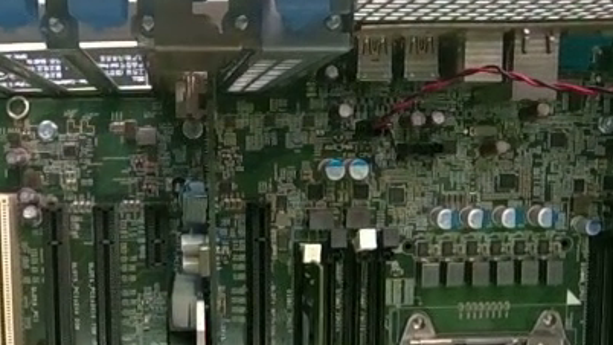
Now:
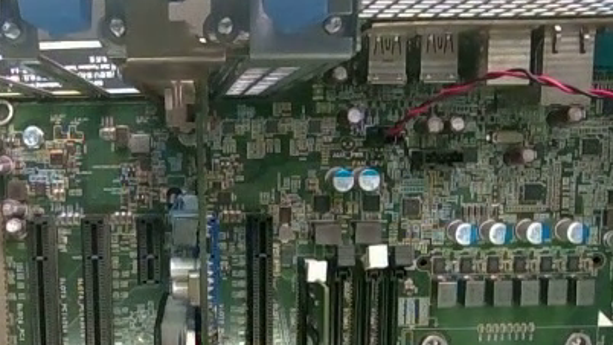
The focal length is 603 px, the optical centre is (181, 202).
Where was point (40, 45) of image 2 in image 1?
[78, 39]
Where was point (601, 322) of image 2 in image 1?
[569, 300]
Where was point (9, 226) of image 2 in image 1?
[26, 213]
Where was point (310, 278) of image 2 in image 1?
[306, 259]
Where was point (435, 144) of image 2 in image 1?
[418, 137]
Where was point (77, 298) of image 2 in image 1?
[88, 281]
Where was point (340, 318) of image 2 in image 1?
[333, 298]
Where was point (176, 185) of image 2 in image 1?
[180, 175]
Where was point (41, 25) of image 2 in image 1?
[86, 19]
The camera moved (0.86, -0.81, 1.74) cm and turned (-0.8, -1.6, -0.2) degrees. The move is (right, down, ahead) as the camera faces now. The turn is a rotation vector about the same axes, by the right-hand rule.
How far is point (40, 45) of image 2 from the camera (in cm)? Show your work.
Same point in image 1: (78, 39)
Lens distortion: small
Corrected for the turn = (78, 39) rotated by (0.8, 1.6, 0.2) degrees = (95, 30)
Parallax in x = 95 - 40 = 55 px
Pixels from centre = 95 - 181 = -86 px
Depth = (focal length · move right - pixels from centre · move ahead) / parallax = (603 · 0.86 - (-86) · 1.74) / 55 = (518.58 - (-149.64)) / 55 = 668.22 / 55 = 12.1 cm
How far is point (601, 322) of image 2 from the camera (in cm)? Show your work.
Same point in image 1: (569, 300)
Lens distortion: too large to triangulate
Depth ≈ 22.8 cm
